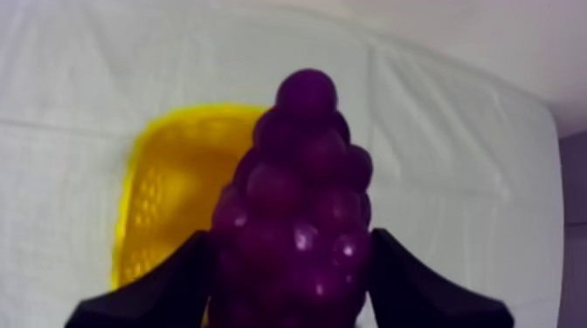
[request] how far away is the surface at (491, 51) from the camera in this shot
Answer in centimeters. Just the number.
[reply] 40.9
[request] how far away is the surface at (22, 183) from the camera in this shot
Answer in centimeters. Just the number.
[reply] 25.6
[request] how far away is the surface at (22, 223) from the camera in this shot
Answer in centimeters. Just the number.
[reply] 25.0
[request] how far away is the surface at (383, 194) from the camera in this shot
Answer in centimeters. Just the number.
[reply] 37.8
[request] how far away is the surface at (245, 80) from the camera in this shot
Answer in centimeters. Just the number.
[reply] 34.7
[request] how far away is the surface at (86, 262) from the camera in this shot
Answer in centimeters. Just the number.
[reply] 26.6
